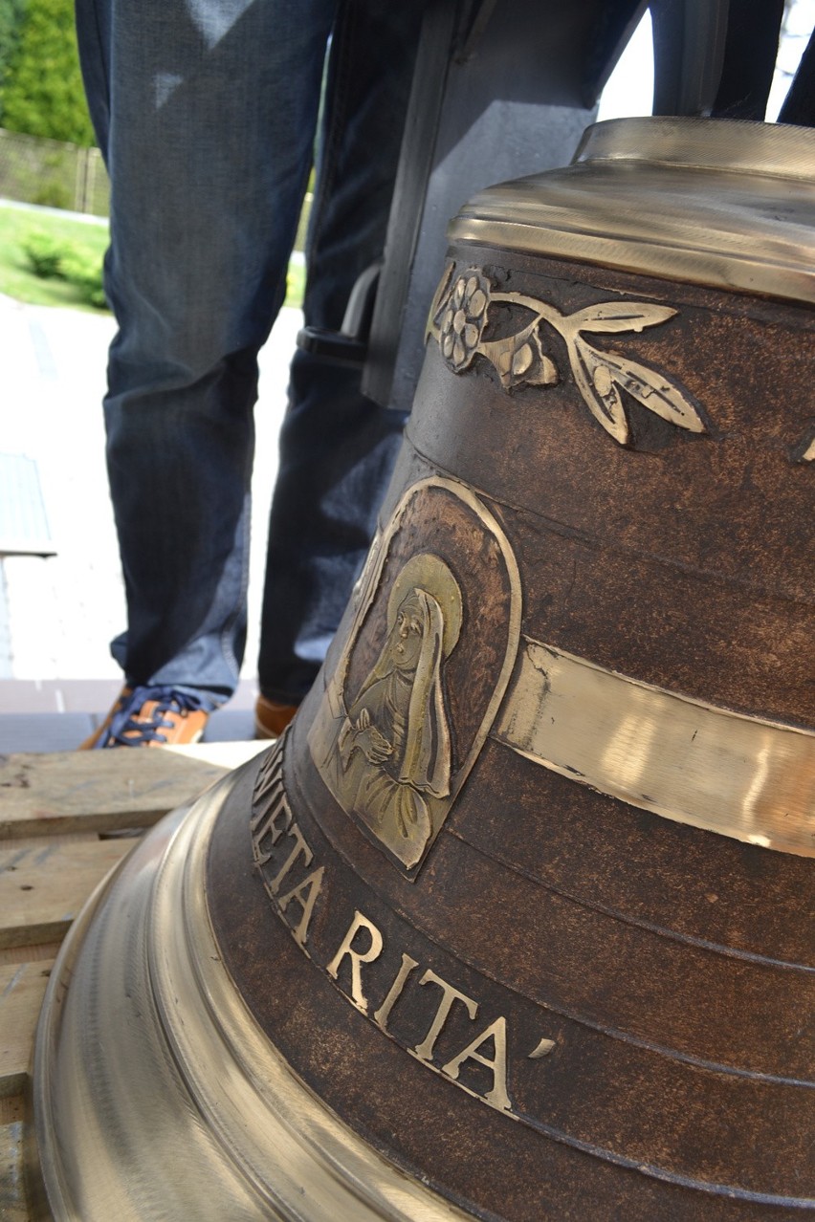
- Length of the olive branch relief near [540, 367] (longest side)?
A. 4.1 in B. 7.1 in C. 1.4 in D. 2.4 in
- B
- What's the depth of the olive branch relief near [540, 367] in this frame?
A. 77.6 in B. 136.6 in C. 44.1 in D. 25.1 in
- C
